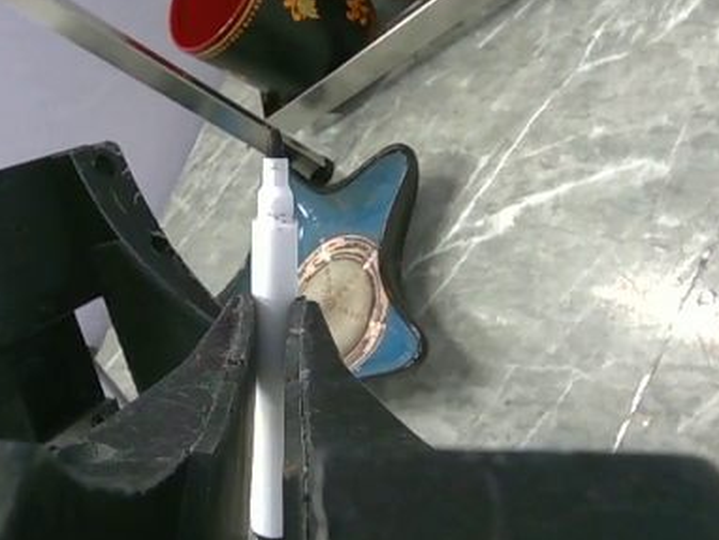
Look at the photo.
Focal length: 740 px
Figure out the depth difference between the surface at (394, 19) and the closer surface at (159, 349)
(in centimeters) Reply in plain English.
By about 28.6 cm.

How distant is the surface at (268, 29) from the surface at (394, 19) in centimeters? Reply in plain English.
Just about 9.4 cm.

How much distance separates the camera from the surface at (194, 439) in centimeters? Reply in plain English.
8.0 cm, roughly.

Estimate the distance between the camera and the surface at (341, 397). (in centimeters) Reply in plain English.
It's roughly 9.5 cm from the lens.

